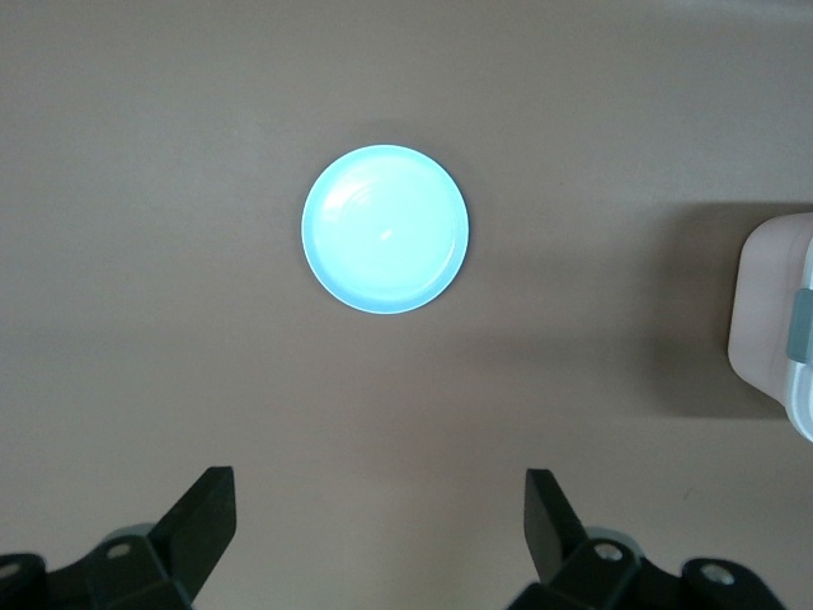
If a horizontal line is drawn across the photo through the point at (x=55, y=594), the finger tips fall above it.
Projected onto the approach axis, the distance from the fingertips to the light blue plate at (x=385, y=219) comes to 40.6 cm.
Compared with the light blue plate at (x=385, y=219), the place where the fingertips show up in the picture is lower.
